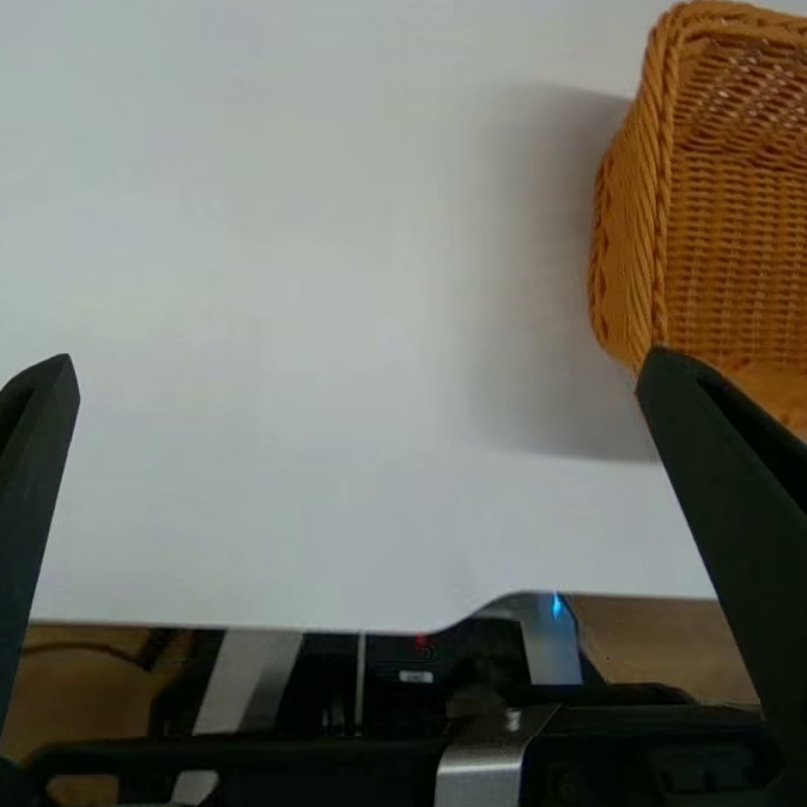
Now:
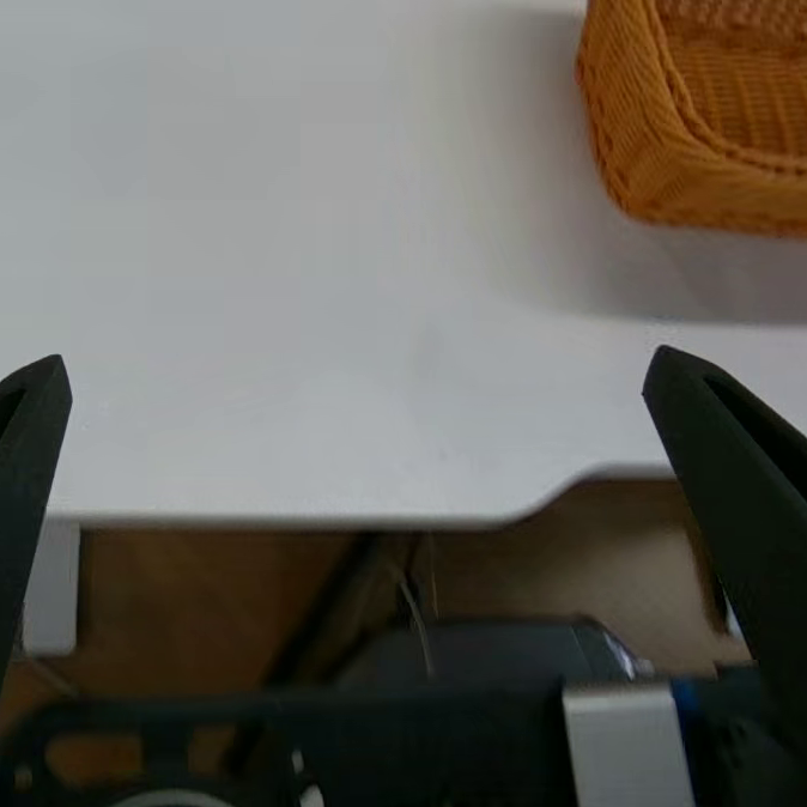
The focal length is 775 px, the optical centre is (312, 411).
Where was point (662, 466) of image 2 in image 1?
[567, 590]
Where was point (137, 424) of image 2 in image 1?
[130, 543]
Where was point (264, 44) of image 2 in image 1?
[287, 137]
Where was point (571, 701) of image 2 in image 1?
[446, 761]
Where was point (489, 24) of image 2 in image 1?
[521, 114]
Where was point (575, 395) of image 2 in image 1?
[509, 526]
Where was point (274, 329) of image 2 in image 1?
[258, 458]
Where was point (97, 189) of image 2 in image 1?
[109, 307]
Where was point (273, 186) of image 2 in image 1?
[275, 307]
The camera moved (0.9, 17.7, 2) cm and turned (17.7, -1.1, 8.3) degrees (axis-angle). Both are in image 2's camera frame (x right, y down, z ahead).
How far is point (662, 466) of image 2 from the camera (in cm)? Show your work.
Same point in image 1: (567, 590)
Lens distortion: small
With the camera's turn undone = (567, 590) rotated by (-17.7, 1.1, -8.3) degrees = (662, 825)
Parallax in y = 825 - 466 = 359 px
Pixels from centre = 825 - 411 = 414 px
Depth = (focal length * move down - pixels from centre * move ahead) / parallax = (775 * 17.7 - 414 * 2) / 359 = (13717.5 - 828) / 359 = 12889.5 / 359 = 35.9 cm
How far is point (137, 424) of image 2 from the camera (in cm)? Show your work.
Same point in image 1: (130, 543)
Lens distortion: small
With the camera's turn undone = (130, 543) rotated by (-17.7, 1.1, -8.3) degrees = (168, 838)
Parallax in y = 838 - 424 = 414 px
Pixels from centre = 838 - 411 = 427 px
Depth = (focal length * move down - pixels from centre * move ahead) / parallax = (775 * 17.7 - 427 * 2) / 414 = (13717.5 - 854) / 414 = 12863.5 / 414 = 31.1 cm
